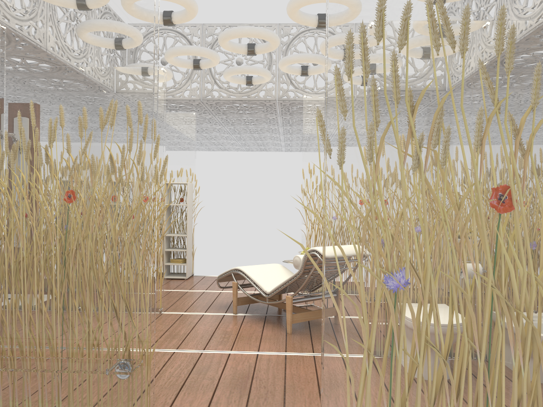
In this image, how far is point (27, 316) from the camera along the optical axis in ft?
8.11

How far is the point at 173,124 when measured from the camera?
748cm

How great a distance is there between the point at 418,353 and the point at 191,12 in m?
4.15

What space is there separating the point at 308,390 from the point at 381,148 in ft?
7.43

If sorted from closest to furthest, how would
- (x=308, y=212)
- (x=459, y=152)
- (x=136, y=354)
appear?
(x=459, y=152)
(x=136, y=354)
(x=308, y=212)

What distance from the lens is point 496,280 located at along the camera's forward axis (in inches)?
45.2

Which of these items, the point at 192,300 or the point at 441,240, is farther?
the point at 192,300

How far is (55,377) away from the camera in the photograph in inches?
97.1

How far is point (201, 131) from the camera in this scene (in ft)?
35.6

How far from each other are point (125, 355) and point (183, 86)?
579 centimetres

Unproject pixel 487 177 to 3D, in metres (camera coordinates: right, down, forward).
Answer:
(0.53, -0.06, 1.15)

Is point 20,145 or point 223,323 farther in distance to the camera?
point 223,323

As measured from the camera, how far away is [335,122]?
1162mm

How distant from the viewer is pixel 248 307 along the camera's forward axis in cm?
539

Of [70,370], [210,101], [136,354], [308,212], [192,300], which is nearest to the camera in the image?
[70,370]

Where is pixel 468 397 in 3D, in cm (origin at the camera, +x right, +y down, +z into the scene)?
(48, 48, 115)

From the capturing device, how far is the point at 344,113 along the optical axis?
1161 millimetres

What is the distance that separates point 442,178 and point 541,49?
0.39 meters

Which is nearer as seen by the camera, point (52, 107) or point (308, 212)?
point (52, 107)

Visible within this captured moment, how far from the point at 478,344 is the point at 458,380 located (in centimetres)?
10

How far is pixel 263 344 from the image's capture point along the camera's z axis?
156 inches

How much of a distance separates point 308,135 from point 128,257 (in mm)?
4072

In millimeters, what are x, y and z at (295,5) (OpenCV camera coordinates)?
(218, -1827, 4337)
